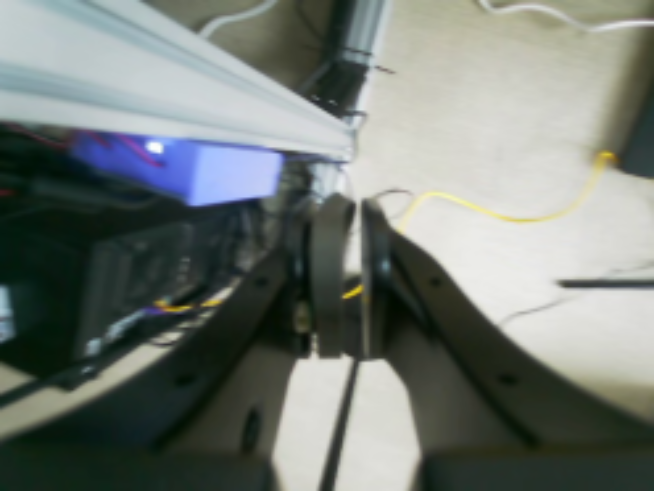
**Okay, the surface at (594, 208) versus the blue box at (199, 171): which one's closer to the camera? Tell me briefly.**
Going with the blue box at (199, 171).

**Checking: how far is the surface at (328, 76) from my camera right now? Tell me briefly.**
Its depth is about 79.7 cm.

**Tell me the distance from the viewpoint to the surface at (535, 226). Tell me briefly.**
It's about 82.0 cm away.

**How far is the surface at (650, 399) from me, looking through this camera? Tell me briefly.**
85.9 cm.

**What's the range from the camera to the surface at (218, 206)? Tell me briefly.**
About 77.0 cm from the camera.

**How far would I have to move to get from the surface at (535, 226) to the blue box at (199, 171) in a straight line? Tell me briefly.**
roughly 80.9 cm

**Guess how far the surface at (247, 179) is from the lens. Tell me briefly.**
Somewhere near 28.4 cm.

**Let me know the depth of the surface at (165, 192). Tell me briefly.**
Its depth is about 23.4 cm.

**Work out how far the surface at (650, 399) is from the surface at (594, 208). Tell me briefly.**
The distance is about 50.8 cm.

